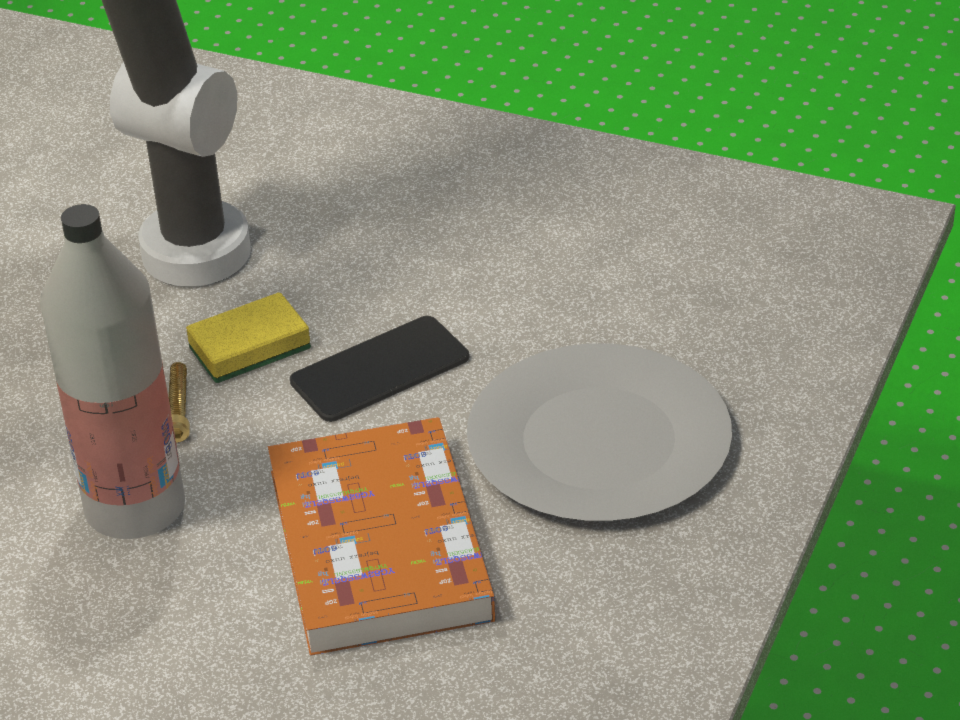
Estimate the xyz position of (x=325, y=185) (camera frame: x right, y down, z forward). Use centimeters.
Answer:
(-15.9, -17.9, 229.8)

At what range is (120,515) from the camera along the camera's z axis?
6.217ft

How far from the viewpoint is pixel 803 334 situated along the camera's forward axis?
208.7 centimetres

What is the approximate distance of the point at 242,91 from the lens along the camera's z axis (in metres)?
2.438

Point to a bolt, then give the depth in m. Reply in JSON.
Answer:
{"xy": [178, 400], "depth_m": 2.020}

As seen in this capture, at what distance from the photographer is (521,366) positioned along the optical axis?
2.045m

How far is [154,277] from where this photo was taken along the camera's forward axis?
7.165 ft

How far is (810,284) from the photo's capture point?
2.144 meters

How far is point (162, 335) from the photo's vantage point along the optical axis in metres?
2.121

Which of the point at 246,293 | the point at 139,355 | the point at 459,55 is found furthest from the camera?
the point at 459,55

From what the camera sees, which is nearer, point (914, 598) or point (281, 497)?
point (281, 497)

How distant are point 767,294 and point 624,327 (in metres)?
0.145

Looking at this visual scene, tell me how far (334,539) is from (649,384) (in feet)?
1.136

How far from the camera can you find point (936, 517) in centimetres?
285.4

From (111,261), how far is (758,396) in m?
0.611

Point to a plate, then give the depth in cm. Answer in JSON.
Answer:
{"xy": [599, 431], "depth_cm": 198.9}

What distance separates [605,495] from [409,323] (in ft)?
0.976

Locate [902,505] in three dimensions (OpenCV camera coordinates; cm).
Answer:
(54.2, 18.7, 287.3)

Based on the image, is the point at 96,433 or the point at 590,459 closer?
the point at 96,433
